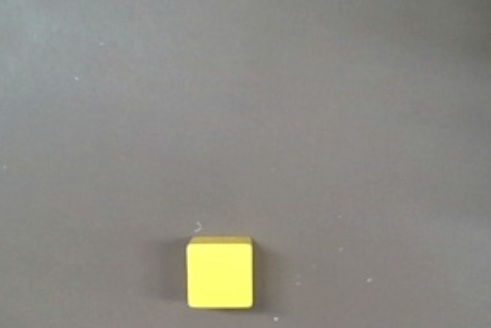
Prompt: Does the width of the yellow block at pixel (218, 274) exceed 30 mm?
Response: yes

Prompt: How much distance separates the camera from the yellow block at pixel (218, 274)?
Response: The yellow block at pixel (218, 274) sits about 515 mm away.

